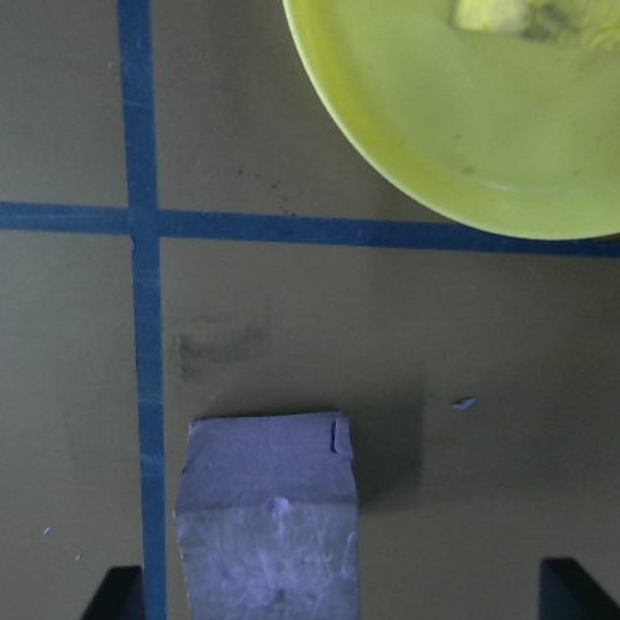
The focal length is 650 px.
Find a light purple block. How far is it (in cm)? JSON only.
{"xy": [265, 511], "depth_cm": 21.3}
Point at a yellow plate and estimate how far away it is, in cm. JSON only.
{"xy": [524, 139], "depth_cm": 21.2}
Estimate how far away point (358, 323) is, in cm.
24.6
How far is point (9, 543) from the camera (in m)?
0.289
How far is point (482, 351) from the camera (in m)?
0.253
